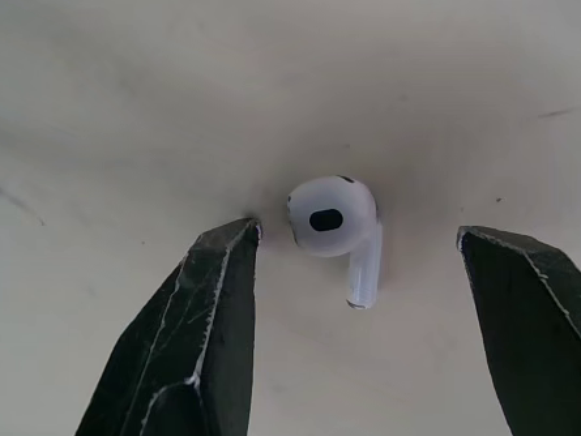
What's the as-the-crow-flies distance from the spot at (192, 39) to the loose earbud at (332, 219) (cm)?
4 cm
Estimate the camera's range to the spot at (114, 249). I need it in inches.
4 in
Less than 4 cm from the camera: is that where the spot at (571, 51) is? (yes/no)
no
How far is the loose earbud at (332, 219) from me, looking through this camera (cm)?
10 cm
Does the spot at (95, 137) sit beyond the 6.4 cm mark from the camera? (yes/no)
yes
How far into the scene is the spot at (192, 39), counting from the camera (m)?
0.09 m
